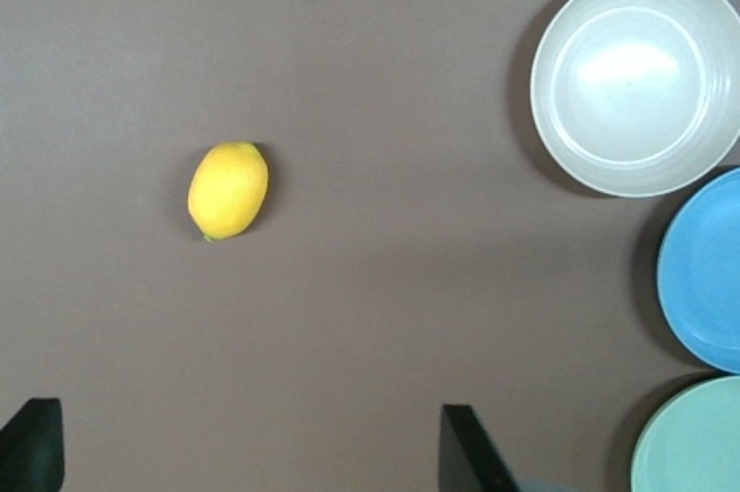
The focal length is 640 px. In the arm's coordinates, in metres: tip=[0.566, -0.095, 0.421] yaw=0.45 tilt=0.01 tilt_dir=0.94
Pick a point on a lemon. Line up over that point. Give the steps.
Lemon: pixel (230, 182)
Where the gripper would land: (277, 223)
Gap right in the image ≈ -0.038 m
Gap up in the image ≈ 0.042 m
Image right, in the arm's axes = (cos(yaw), sin(yaw)) = (cos(0.45), sin(0.45)) = (0.900, 0.435)
Image up, in the arm's axes = (-sin(yaw), cos(yaw)) = (-0.435, 0.900)
Move = gap right * image right + gap up * image up = -0.038 * (0.900, 0.435) + 0.042 * (-0.435, 0.900) = (-0.052, 0.021) m
Goal = tip + move = (0.566, -0.095) + (-0.052, 0.021) = (0.514, -0.074) m
Length of the move = sqrt((-0.052)^2 + 0.021^2) = 0.056 m
Lined up before the move (within 0.02 m)? 0.056 >= 0.02, so no
